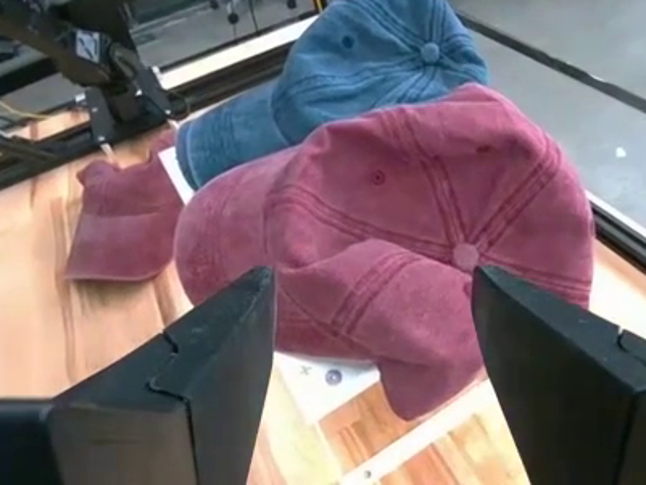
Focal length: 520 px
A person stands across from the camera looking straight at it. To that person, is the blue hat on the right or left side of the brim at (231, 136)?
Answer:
left
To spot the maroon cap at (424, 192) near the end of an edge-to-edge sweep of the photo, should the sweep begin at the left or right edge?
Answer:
left
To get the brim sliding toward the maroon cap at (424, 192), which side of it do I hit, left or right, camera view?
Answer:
left
